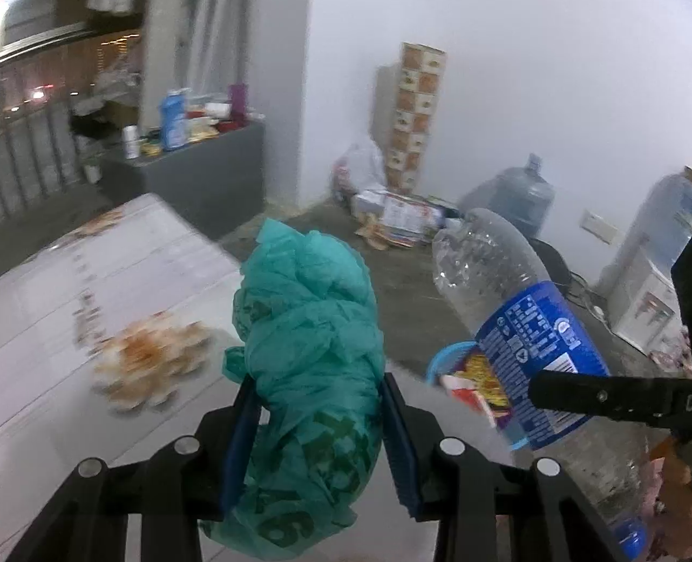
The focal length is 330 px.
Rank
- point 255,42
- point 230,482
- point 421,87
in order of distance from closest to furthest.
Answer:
point 230,482 < point 255,42 < point 421,87

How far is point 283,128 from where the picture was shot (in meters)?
1.23

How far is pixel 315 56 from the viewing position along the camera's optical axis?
1.05 metres

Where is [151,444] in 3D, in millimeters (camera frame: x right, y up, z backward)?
(-138, -117, -187)

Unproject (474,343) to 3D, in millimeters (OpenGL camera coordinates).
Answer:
(281, -131, -672)

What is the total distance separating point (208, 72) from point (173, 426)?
4.613 ft

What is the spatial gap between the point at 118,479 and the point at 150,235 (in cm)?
38.5

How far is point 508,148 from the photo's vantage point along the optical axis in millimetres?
1278

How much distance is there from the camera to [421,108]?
1305 millimetres

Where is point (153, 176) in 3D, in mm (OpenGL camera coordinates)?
(-547, 314, -807)

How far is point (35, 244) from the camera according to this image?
1060 mm

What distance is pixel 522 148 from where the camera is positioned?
4.060 feet

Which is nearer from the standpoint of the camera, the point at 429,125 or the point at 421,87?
the point at 421,87

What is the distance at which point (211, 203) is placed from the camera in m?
1.08

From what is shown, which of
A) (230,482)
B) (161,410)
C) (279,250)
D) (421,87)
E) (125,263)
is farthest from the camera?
(421,87)

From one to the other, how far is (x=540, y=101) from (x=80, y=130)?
2154 mm

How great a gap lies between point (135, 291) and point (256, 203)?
108.6 centimetres

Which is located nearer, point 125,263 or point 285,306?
point 285,306

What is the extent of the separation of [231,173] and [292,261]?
3.711 feet

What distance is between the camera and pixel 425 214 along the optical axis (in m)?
1.33

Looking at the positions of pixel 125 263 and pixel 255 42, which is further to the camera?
pixel 255 42

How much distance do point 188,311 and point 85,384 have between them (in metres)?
0.12

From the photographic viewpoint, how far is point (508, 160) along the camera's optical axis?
4.277 ft
